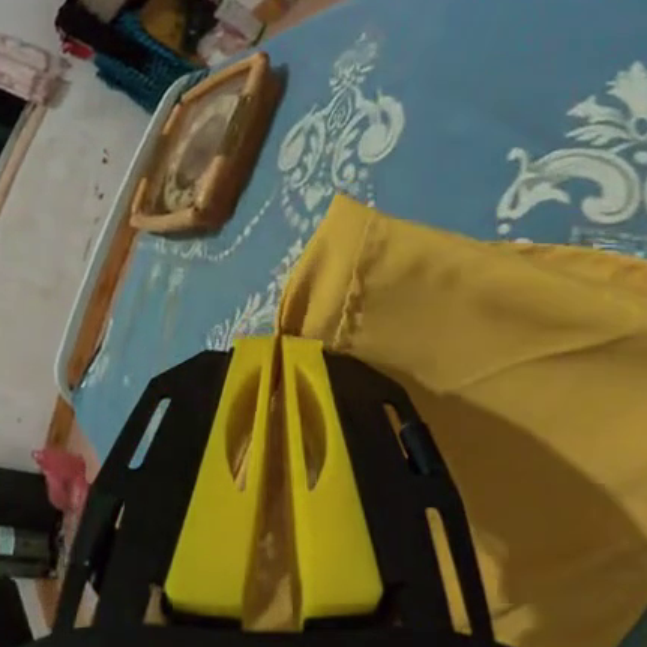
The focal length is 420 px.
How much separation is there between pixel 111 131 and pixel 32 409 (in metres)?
2.684

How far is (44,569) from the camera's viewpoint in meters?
2.852

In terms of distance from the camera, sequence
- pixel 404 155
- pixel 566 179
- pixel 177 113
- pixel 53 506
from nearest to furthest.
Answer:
pixel 566 179 < pixel 404 155 < pixel 177 113 < pixel 53 506

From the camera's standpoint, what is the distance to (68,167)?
3161 mm

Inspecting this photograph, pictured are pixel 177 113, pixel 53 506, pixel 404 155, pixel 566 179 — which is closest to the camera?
pixel 566 179

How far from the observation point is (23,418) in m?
3.168

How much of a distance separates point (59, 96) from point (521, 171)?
13.257 ft

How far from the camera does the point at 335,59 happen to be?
2.563 feet

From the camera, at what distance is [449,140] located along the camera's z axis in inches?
20.92

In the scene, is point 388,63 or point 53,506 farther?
point 53,506

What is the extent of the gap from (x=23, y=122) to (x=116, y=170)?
1002 mm

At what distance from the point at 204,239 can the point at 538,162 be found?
0.728 meters

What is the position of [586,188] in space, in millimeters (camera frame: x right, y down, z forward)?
(276, -142, 386)

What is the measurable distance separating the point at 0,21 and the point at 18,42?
0.928 feet

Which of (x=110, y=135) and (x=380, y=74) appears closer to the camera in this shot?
(x=380, y=74)

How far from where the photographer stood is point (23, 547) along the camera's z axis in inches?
107.31

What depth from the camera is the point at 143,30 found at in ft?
8.666

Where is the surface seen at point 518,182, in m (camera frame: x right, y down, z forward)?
(0.225, -0.162, 0.445)

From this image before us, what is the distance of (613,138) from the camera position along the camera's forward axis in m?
0.372

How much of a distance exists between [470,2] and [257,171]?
1.746 feet

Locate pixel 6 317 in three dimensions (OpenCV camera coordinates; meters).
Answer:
(-2.725, -0.091, 2.993)

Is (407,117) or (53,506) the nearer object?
(407,117)

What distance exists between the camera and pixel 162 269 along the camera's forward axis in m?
1.058
